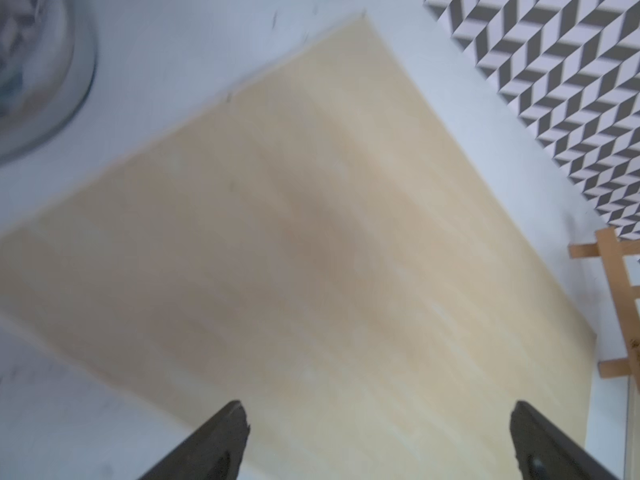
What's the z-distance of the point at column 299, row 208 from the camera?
Around 0.194 metres
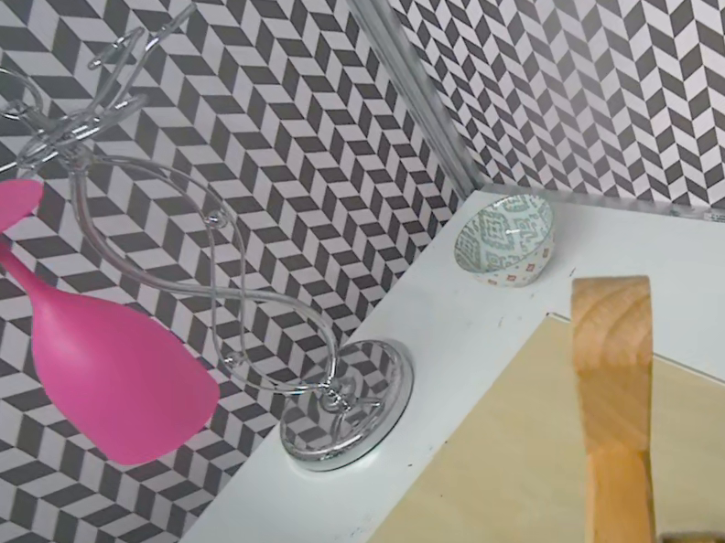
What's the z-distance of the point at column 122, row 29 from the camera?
Around 0.674 metres
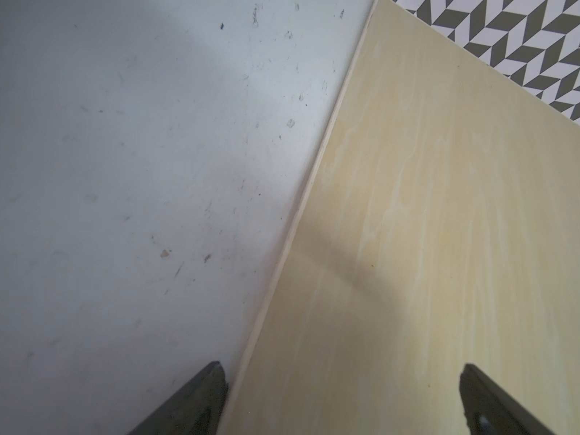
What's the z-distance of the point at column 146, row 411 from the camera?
Around 0.093 metres
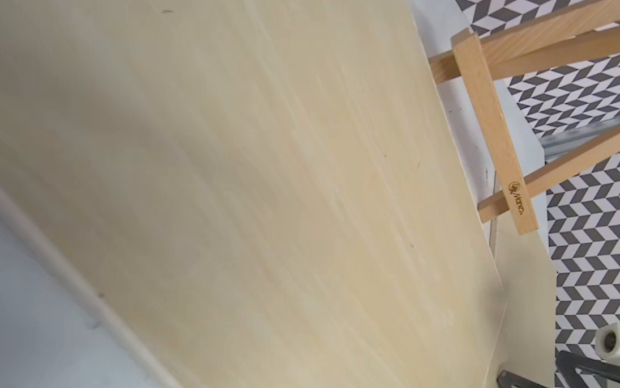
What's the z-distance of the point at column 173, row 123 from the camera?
Around 0.162 metres
